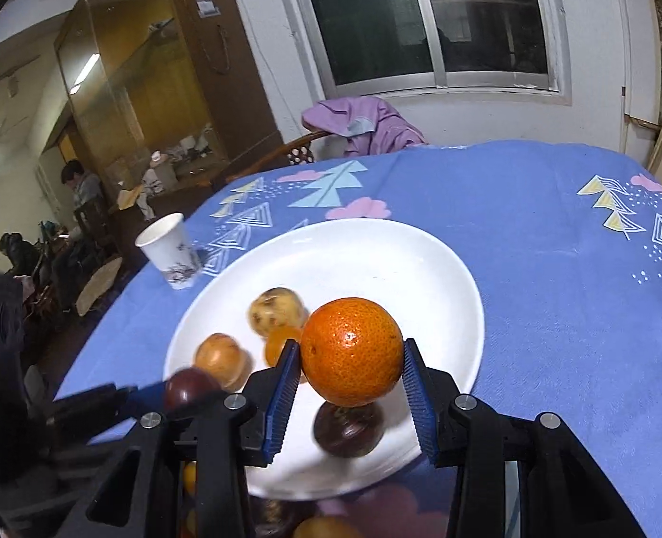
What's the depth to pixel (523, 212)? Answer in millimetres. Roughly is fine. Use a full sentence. From where the picture was taken, pixel (523, 212) is about 280 millimetres away.
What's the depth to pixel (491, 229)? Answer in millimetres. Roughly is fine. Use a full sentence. From where the picture was taken, pixel (491, 229) is about 275 millimetres away.
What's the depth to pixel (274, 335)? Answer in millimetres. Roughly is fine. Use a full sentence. From where the picture was taken, pixel (274, 335) is about 199 millimetres away.
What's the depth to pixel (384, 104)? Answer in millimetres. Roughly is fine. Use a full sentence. From where the picture was taken, pixel (384, 104) is about 892 millimetres away.
